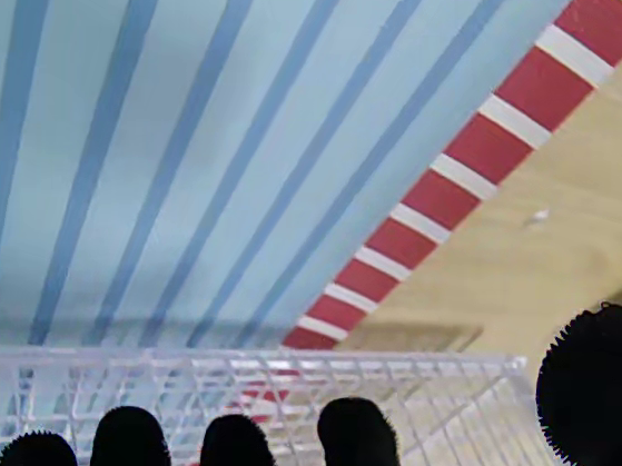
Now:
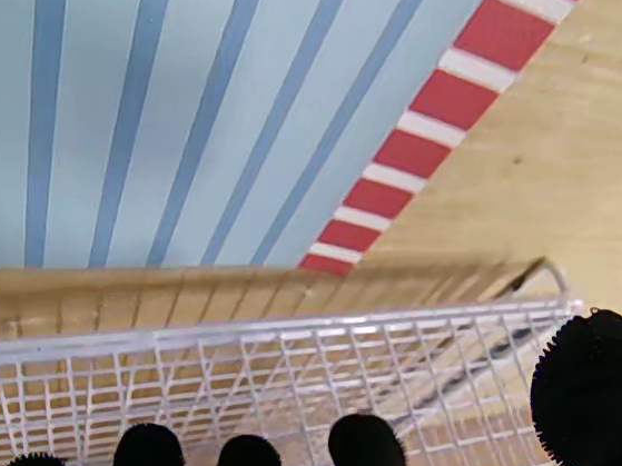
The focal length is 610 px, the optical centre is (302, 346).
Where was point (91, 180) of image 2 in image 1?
hidden
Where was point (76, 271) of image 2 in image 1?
out of view
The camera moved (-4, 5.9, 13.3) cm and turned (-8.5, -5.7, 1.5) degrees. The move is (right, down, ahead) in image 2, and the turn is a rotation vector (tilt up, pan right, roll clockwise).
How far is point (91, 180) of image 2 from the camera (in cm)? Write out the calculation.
In image 1: hidden, so can't triangulate
Estimated depth ≈ 15.6 cm
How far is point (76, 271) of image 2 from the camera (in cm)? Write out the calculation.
In image 1: out of view, so can't triangulate
Estimated depth ≈ 19.1 cm
